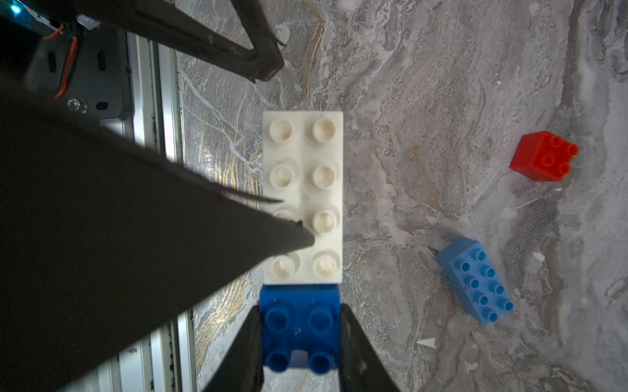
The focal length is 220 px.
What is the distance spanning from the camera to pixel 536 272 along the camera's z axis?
0.702ft

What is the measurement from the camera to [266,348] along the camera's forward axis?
8.4 cm

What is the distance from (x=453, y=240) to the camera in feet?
0.687

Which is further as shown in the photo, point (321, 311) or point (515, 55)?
point (515, 55)

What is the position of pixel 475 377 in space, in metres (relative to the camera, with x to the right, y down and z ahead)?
(0.172, 0.170, 0.216)

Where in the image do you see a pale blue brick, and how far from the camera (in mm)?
(476, 281), 189 mm

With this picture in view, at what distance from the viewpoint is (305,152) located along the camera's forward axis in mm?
93

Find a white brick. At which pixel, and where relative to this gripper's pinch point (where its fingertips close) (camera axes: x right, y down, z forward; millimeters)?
(302, 152), offset (-1, -67, -2)

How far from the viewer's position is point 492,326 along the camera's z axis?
8.45 inches

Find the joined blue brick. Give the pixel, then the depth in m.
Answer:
(298, 326), 0.084 m

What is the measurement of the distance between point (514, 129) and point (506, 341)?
0.193 meters

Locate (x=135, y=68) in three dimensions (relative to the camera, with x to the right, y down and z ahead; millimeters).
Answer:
(-143, -101, 189)

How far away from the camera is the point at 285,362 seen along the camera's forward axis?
0.269ft

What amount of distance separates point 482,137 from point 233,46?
22.9 centimetres

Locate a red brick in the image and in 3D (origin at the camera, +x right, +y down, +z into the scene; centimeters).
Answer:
(544, 156), at (20.6, -2.9, 18.5)

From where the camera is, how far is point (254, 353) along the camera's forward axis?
7.3cm

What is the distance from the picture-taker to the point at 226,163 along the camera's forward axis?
0.651 feet

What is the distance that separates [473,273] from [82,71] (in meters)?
0.370

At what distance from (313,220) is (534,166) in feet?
0.736
